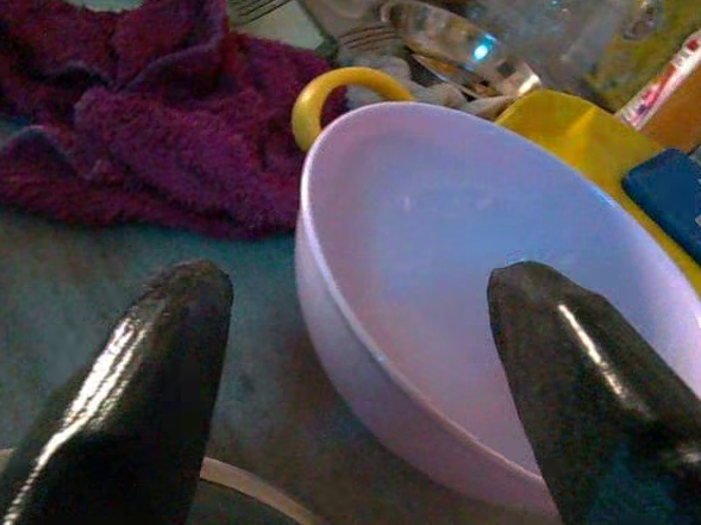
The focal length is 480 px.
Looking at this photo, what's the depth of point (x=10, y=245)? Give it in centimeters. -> 15.1
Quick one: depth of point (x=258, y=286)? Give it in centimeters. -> 17.7
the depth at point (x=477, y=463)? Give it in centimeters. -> 10.3
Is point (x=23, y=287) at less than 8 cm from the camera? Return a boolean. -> false
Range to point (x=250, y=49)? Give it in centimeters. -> 20.9
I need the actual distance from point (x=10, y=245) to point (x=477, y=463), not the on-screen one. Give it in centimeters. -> 15.1
